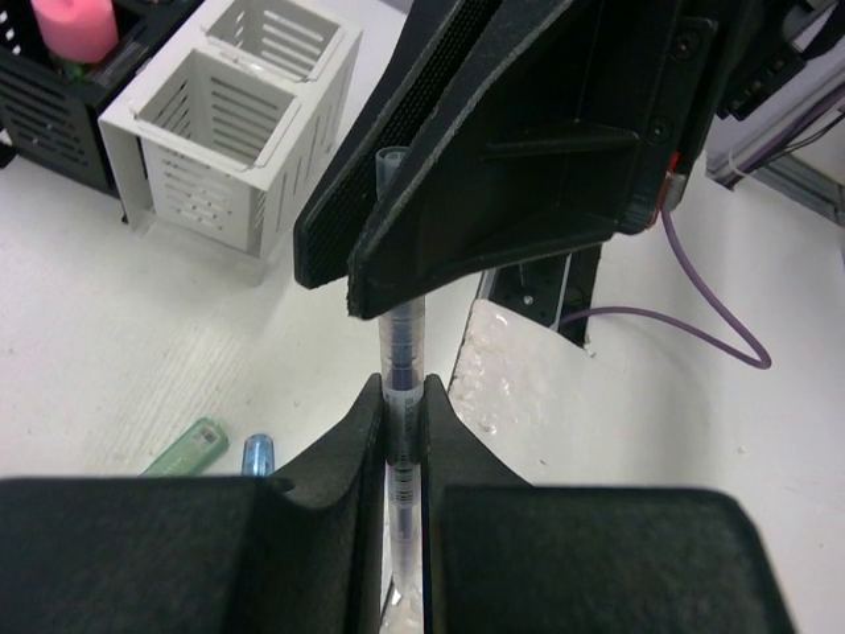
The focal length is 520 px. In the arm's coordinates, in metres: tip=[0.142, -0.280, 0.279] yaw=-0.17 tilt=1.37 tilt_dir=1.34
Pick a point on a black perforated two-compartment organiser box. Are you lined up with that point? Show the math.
Black perforated two-compartment organiser box: pixel (50, 111)
Where the gripper would land if lowered vertically: (402, 406)
Error right in the image ≈ -0.203 m
Error up in the image ≈ 0.234 m
Image right, in the arm's axes = (cos(yaw), sin(yaw)) = (cos(-0.17), sin(-0.17)) = (0.986, -0.169)
Image up, in the arm's axes = (-sin(yaw), cos(yaw)) = (0.169, 0.986)
Move = error right × image right + error up × image up = -0.203 × (0.986, -0.169) + 0.234 × (0.169, 0.986) = (-0.161, 0.265) m
Goal = tip + move = (0.142, -0.280) + (-0.161, 0.265) = (-0.019, -0.015) m
Distance to move = √((-0.161)² + 0.265²) = 0.310 m
Lined up (within 0.02 m)? 0.310 ≥ 0.02, so no
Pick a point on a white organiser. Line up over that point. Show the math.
White organiser: pixel (221, 132)
Where the gripper would land if lowered vertically: (402, 406)
Error right in the image ≈ -0.106 m
Error up in the image ≈ 0.284 m
Image right, in the arm's axes = (cos(yaw), sin(yaw)) = (cos(-0.17), sin(-0.17)) = (0.986, -0.169)
Image up, in the arm's axes = (-sin(yaw), cos(yaw)) = (0.169, 0.986)
Move = error right × image right + error up × image up = -0.106 × (0.986, -0.169) + 0.284 × (0.169, 0.986) = (-0.057, 0.298) m
Goal = tip + move = (0.142, -0.280) + (-0.057, 0.298) = (0.085, 0.018) m
Distance to move = √((-0.057)² + 0.298²) = 0.303 m
Lined up before moving (within 0.02 m)? 0.303 ≥ 0.02, so no
